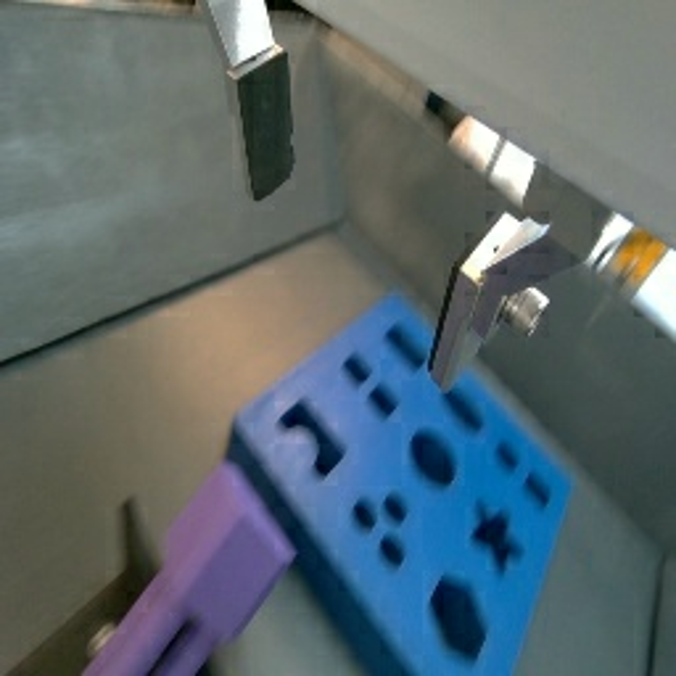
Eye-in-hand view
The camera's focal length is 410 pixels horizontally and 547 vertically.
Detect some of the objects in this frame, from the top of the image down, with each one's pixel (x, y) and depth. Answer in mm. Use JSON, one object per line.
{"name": "blue shape sorting board", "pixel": [426, 521], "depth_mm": 314}
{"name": "purple plastic part", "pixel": [225, 553], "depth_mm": 187}

